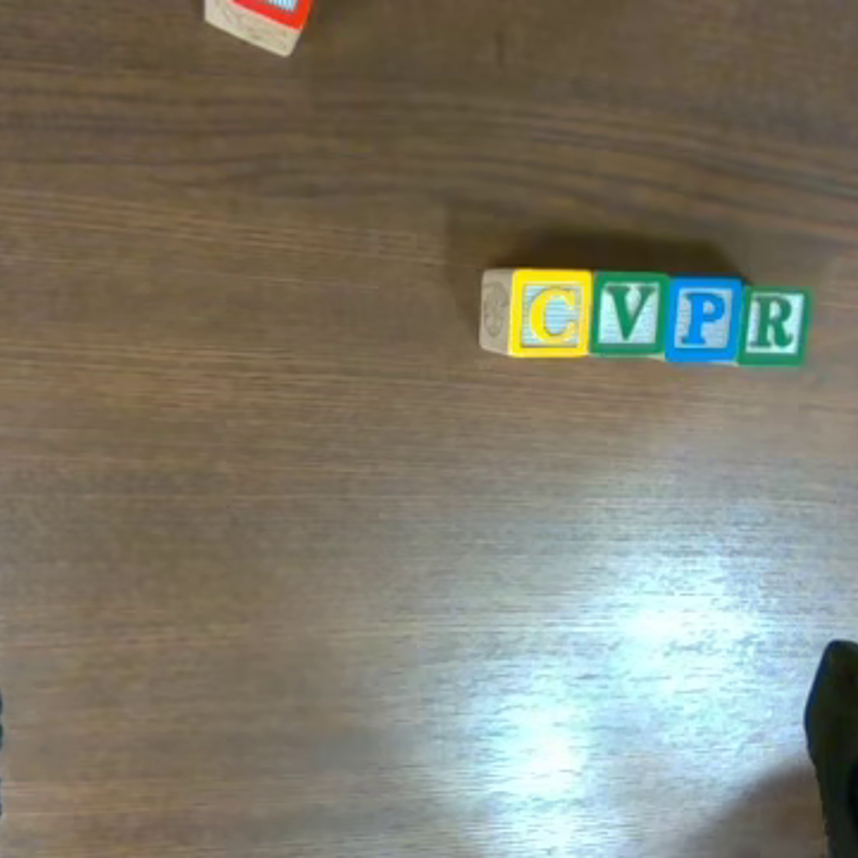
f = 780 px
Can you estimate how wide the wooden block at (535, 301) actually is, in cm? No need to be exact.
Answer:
I'd estimate 4 cm.
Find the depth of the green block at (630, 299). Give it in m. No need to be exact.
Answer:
The depth is 0.27 m.
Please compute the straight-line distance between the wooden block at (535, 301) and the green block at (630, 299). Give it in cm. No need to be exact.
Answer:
~4 cm
